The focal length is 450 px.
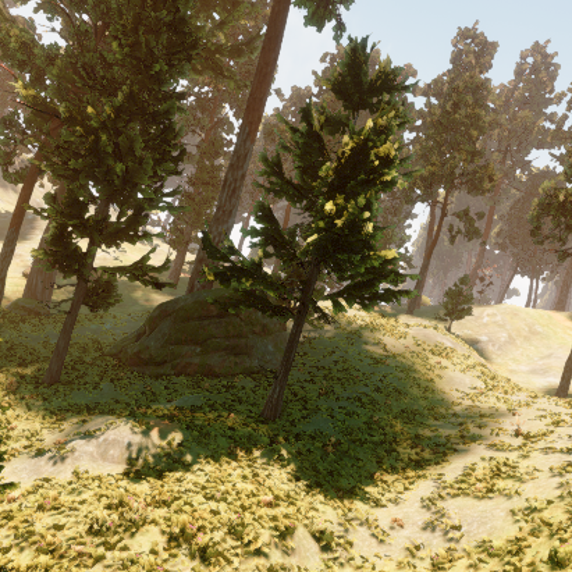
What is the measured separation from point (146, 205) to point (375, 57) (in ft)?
178

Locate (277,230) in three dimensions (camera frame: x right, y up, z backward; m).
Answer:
(-0.39, 2.45, -20.50)

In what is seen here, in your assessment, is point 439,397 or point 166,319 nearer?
point 439,397

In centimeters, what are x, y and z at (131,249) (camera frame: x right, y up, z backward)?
(-2209, 492, -6436)

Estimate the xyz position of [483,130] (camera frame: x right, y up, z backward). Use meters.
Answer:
(18.44, 14.37, -42.69)

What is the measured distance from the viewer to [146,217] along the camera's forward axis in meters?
22.5

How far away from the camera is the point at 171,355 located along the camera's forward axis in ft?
85.2

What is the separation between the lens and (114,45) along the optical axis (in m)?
21.5

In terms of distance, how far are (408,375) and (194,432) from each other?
14.1 m

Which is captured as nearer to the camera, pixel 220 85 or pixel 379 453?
pixel 379 453

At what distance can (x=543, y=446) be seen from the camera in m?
15.7

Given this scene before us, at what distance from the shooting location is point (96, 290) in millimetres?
26040

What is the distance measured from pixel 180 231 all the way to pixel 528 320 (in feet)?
128

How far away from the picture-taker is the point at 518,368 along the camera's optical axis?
40.5 meters

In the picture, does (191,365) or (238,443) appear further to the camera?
(191,365)

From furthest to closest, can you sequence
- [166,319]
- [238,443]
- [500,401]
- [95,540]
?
[166,319]
[500,401]
[238,443]
[95,540]

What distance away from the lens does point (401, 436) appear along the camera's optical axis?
19513 millimetres

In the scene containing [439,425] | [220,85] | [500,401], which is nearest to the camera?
[439,425]

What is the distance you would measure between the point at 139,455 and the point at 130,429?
47.6 inches

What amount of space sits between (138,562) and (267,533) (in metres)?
3.51

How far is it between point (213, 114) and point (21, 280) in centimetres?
2694

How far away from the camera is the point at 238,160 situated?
28.8 m

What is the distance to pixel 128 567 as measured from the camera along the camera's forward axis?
9733 mm
